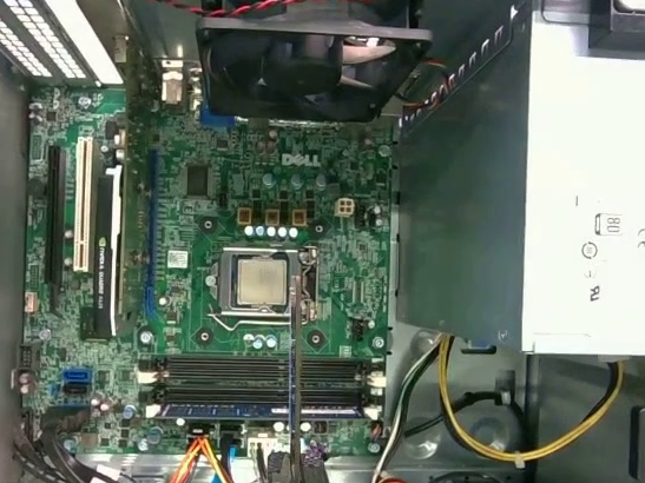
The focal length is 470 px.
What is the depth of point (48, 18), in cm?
22.8
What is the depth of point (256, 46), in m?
0.207
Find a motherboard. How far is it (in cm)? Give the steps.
Location: (177, 220)
Opposite edges: (25, 259), (388, 272)
Span in pixels = √((388 - 25)² + (272 - 259)²) = 363 px
Real span ≈ 24.4 cm
Distance = focal length · real span / span in pixels = 470 · 24.4 / 363 = 31.6 cm
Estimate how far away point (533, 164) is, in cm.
18.2
